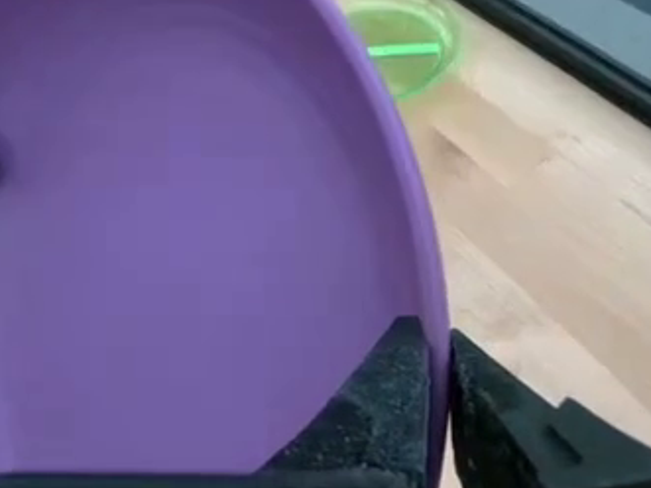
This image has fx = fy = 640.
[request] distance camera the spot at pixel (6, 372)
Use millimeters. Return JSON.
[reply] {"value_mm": 188}
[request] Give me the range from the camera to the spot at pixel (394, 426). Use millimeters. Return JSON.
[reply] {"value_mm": 68}
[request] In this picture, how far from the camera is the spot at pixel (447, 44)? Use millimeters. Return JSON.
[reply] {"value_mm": 519}
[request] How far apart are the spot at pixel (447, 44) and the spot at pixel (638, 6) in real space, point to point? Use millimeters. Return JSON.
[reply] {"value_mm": 1543}
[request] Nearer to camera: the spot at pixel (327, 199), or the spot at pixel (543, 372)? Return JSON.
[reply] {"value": "spot at pixel (327, 199)"}
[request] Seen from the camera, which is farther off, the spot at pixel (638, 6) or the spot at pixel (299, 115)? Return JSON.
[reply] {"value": "spot at pixel (638, 6)"}
